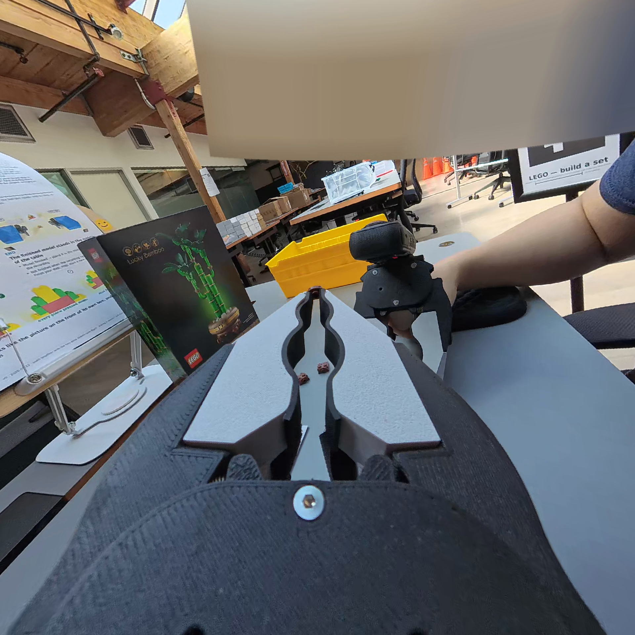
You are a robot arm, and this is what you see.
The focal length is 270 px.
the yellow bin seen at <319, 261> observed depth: 0.61 metres
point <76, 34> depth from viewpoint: 2.95 metres
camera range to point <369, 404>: 0.07 metres
